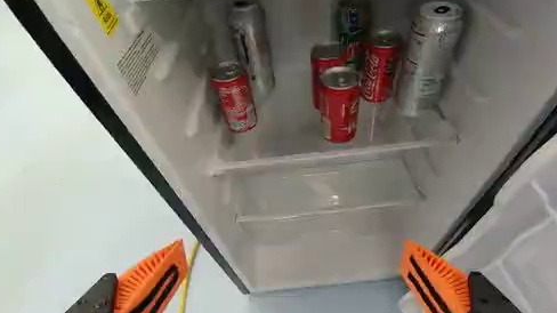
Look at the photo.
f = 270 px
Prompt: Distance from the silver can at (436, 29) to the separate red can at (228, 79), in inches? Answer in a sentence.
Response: The 3D distance between the separate red can at (228, 79) and the silver can at (436, 29) comes to 11.4 in.

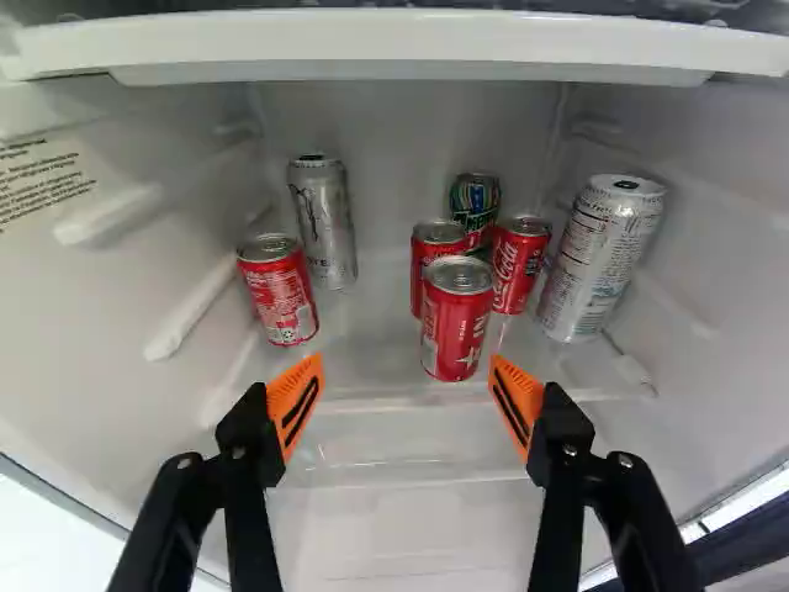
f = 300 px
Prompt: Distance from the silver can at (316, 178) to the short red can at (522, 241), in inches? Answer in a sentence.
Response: The 3D distance between the short red can at (522, 241) and the silver can at (316, 178) comes to 8.5 in.

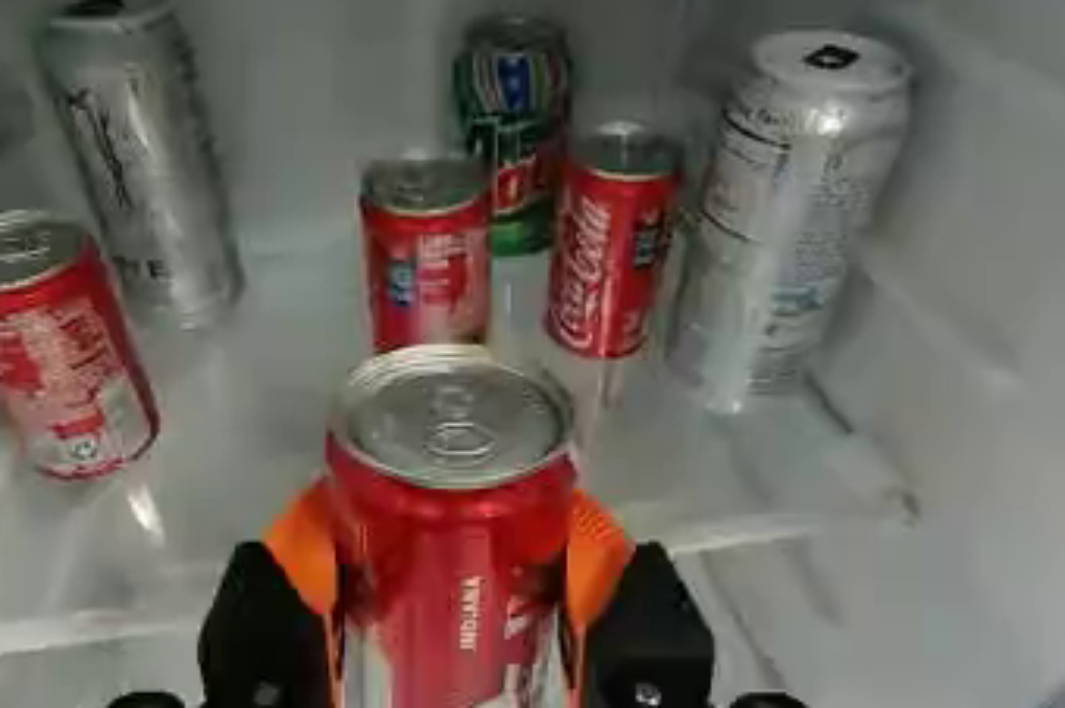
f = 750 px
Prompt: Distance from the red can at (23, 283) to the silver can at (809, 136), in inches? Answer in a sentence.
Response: The 3D distance between the silver can at (809, 136) and the red can at (23, 283) comes to 11.0 in.

